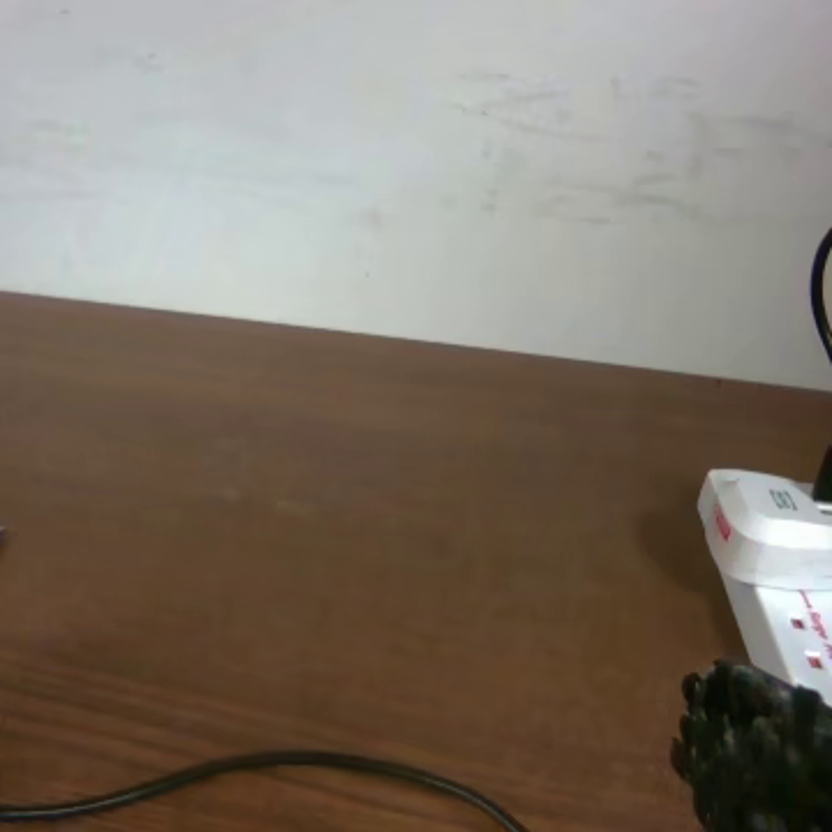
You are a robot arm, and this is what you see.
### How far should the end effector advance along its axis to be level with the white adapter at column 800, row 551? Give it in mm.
202 millimeters

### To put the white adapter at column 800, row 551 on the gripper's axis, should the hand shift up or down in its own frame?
down

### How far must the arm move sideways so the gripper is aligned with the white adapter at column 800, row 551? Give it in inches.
right 7.8 inches

